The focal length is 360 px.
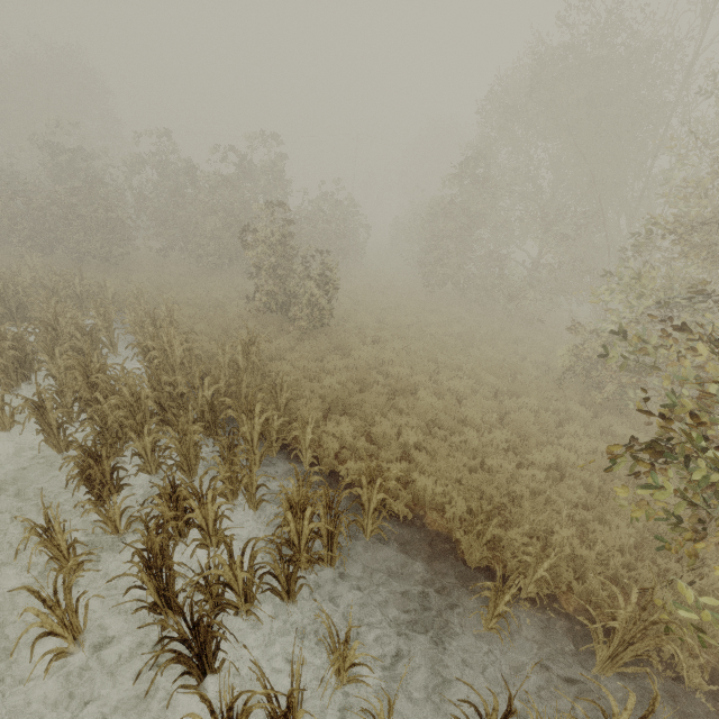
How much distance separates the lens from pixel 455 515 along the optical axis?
6508 millimetres

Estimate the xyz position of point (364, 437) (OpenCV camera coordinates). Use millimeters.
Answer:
(114, 1765, 8125)

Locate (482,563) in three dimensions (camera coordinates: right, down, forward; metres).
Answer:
(1.99, 3.30, 5.82)

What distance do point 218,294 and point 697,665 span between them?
57.0 feet

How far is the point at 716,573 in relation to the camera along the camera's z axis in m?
3.34

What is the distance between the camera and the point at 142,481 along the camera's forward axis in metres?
6.98

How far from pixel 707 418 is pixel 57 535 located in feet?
26.7

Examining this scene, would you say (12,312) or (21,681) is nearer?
(21,681)

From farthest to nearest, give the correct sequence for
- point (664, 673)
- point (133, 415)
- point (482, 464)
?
point (482, 464) > point (133, 415) > point (664, 673)

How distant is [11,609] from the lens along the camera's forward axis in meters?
4.94

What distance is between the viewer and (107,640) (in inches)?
184

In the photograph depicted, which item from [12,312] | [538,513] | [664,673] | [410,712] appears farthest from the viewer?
[12,312]

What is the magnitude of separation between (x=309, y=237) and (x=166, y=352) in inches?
562

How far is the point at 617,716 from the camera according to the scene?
11.2 feet

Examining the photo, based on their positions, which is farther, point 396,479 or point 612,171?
point 612,171

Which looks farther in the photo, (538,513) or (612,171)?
(612,171)

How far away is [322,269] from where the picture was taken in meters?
13.2

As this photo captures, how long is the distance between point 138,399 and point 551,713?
307 inches

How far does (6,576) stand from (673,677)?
9330mm

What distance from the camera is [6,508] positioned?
6.34 m

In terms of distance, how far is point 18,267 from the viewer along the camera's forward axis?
13688 mm

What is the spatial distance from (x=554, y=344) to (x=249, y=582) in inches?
570

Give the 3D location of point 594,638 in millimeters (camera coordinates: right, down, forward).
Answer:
(3007, 3567, 4594)
